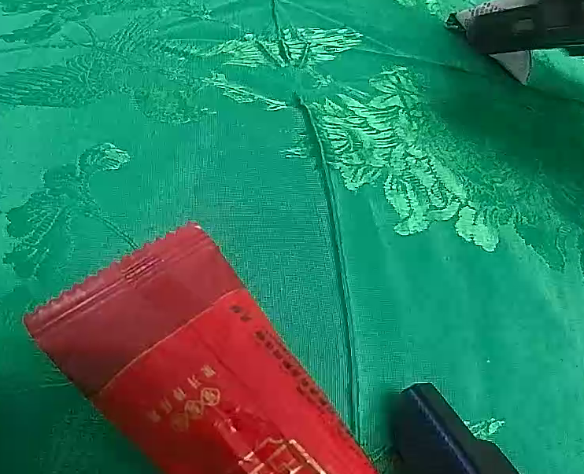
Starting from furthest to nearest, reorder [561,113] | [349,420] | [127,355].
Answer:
[561,113]
[349,420]
[127,355]

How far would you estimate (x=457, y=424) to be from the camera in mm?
95

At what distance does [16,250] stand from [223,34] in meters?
0.141

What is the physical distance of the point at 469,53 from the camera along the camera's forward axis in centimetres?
24.3

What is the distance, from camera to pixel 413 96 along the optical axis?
0.671 ft

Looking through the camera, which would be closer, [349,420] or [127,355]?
[127,355]

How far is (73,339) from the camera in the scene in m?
0.082

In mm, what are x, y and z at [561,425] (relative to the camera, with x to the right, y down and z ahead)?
(83, 53, 121)

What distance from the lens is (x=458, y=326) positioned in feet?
0.443

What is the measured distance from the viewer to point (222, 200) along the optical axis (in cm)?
14.8

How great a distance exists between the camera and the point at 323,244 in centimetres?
14.4

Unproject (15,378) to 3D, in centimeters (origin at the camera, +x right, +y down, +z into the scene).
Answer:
(-6.7, 3.5, 10.2)

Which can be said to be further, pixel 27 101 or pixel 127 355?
pixel 27 101

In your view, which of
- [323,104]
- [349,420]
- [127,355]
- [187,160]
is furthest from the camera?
[323,104]

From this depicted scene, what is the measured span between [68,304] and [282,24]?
0.187m

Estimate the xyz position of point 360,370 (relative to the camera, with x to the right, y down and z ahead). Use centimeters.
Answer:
(1.9, 3.4, 12.2)

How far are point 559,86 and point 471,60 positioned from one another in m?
0.064

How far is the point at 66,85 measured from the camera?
173 mm

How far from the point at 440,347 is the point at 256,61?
0.139 meters

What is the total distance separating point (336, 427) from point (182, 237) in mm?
50

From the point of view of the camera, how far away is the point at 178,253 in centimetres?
9.7

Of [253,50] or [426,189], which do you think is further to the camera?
[253,50]

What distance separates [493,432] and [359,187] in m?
0.088
